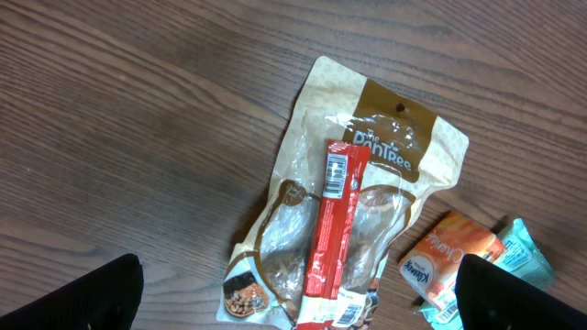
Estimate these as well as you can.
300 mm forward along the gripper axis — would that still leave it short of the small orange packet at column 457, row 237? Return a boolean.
False
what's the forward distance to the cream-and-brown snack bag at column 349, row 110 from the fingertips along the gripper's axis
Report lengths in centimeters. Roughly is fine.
15 cm
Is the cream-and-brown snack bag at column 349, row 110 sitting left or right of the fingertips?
Right
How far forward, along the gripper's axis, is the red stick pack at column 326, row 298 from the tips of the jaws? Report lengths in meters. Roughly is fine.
0.10 m
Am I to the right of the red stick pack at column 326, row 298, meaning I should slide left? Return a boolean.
False
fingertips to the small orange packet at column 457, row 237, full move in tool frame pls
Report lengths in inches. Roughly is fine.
Right 5 in; down 4 in; forward 5 in
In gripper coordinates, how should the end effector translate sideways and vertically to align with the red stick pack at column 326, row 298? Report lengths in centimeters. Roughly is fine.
Right 3 cm; down 13 cm
